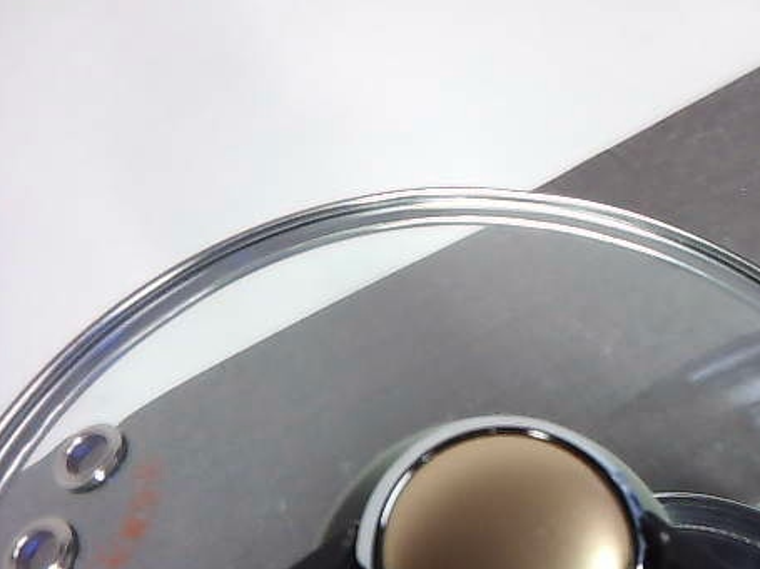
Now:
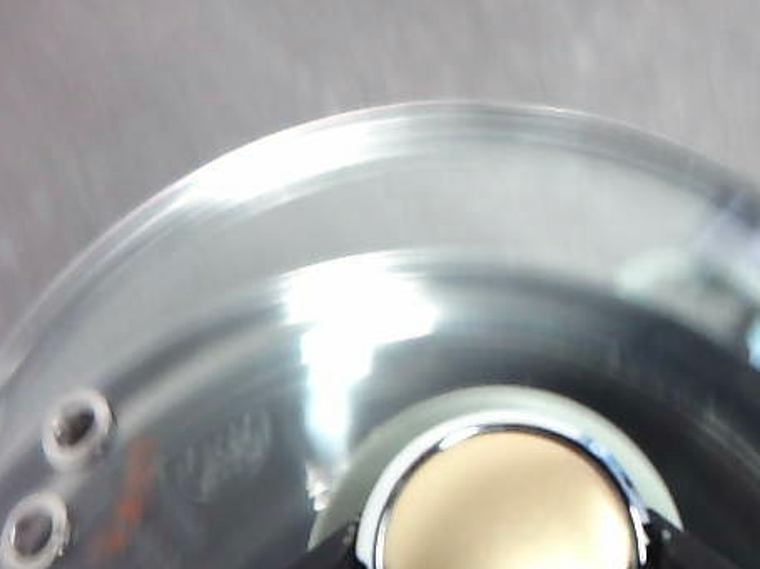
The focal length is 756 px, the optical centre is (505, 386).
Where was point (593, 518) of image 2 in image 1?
moved
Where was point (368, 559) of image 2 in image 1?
moved
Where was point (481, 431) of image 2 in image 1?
moved
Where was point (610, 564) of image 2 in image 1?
moved
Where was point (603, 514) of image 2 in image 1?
moved
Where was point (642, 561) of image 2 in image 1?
moved
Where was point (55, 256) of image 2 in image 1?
hidden
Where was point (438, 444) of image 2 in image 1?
moved
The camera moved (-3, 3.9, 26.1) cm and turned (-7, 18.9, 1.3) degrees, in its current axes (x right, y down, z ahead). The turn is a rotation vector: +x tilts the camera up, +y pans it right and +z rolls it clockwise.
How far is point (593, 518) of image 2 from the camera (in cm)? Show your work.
In image 1: it moved, so can't triangulate
Estimated depth ≈ 11.0 cm
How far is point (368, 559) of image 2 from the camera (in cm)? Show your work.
In image 1: it moved, so can't triangulate
Estimated depth ≈ 10.8 cm
